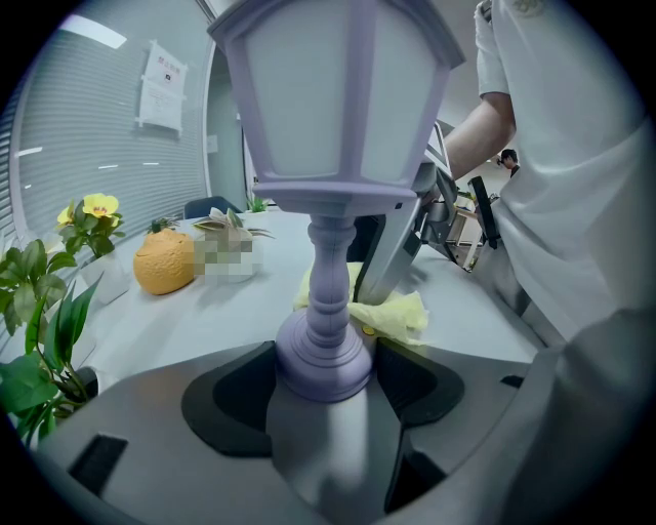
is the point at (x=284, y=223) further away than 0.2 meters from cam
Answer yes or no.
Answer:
yes
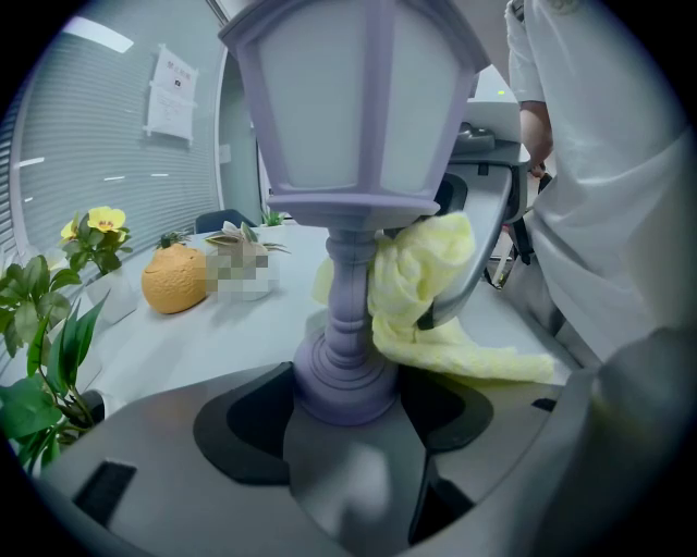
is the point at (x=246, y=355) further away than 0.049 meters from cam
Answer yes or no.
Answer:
yes
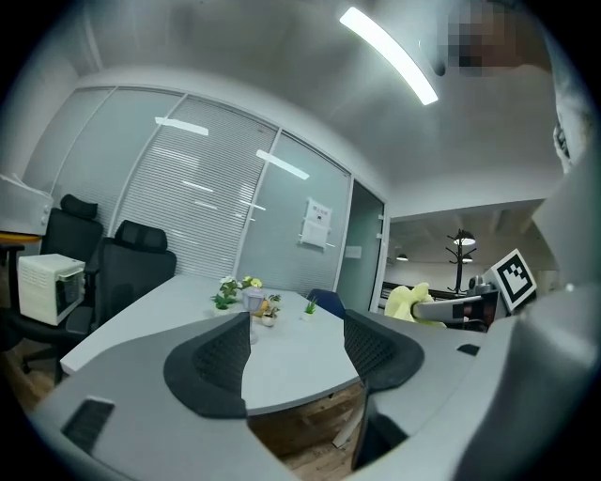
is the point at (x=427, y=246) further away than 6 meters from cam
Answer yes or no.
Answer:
no
